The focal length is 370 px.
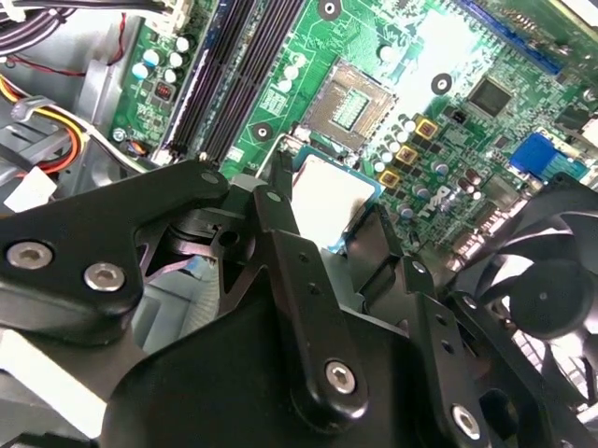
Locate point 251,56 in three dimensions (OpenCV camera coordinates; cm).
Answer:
(-2.5, -8.8, 19.6)

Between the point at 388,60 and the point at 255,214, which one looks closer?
the point at 255,214

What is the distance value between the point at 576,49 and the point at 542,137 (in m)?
0.080

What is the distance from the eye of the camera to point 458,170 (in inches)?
9.27

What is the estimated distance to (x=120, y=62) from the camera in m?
0.207

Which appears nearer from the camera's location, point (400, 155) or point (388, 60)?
point (388, 60)

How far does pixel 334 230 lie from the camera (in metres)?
0.156

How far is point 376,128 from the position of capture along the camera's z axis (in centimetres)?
21.9

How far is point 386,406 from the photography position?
0.071 metres

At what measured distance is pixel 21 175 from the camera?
0.533 ft

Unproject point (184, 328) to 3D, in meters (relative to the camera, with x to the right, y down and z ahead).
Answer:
(-0.092, 0.086, 0.300)

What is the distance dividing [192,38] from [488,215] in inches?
8.33

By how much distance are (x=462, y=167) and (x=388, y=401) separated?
0.197 m

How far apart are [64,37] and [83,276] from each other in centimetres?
20.3

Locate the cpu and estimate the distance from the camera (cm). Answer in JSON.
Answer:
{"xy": [326, 191], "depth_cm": 14.7}

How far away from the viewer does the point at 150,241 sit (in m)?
0.089

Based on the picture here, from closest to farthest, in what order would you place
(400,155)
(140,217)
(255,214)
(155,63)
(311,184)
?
(140,217)
(255,214)
(311,184)
(155,63)
(400,155)

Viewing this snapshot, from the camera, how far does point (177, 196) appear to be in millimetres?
93
